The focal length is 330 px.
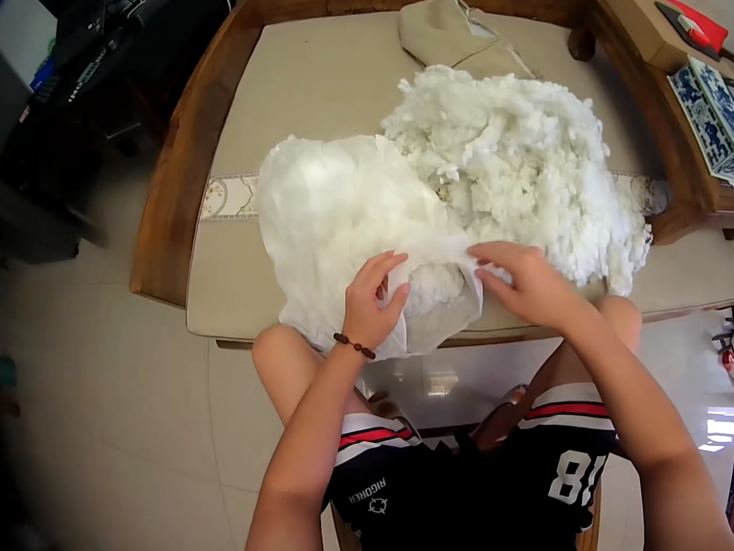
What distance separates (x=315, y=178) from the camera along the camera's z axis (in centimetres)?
49.4

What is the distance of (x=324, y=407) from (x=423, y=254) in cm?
25.4

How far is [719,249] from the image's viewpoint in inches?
19.29

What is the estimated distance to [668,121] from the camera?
0.386m

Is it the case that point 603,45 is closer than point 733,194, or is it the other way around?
point 733,194

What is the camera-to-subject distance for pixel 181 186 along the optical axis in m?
0.582

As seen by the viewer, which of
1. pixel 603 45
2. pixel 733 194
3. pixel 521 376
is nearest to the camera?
pixel 733 194

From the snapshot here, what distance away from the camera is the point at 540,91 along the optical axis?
336 millimetres

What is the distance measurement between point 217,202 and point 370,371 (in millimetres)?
740

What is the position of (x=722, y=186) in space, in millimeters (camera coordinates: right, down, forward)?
(644, -165, 319)

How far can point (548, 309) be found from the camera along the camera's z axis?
0.321 meters

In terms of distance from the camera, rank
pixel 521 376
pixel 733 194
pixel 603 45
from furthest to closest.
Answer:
pixel 521 376 > pixel 603 45 > pixel 733 194

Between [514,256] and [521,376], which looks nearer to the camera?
[514,256]

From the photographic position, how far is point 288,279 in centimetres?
54.5

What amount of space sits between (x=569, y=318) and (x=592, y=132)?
1.045 ft

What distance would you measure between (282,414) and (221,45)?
80.9cm

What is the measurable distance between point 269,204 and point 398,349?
12.47 inches

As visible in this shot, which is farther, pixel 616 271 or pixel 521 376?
pixel 521 376

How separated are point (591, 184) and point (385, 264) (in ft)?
1.174

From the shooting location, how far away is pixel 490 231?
492 millimetres

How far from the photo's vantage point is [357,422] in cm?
46.6

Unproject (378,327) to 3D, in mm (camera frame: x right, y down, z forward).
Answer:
(15, 72, 458)

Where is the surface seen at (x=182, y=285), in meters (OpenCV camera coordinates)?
(-0.375, 0.024, 0.590)
